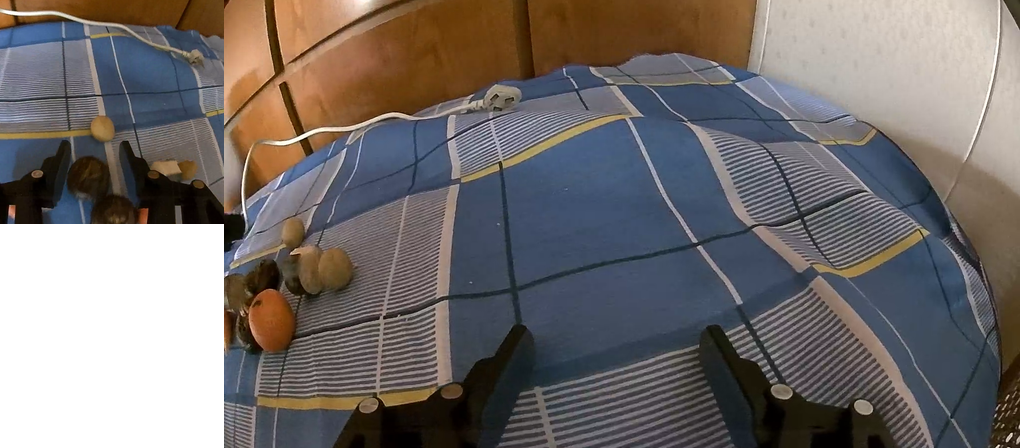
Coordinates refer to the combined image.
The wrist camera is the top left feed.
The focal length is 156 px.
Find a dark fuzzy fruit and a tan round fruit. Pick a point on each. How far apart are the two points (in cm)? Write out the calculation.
Dark fuzzy fruit: pixel (88, 177), depth ≈ 13.1 cm
Tan round fruit: pixel (102, 129), depth ≈ 16.1 cm
Offset in the image plane ≈ 4.4 cm
Depth offset = 16.1 − 13.1 = 3.0 cm
Straight-line distance = √(offset in the image plane² + depth offset²) = √(4.4² + 3.0²) = 5.3 cm
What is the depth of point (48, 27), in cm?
24.6
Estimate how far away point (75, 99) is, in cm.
19.1
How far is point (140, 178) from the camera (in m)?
0.072
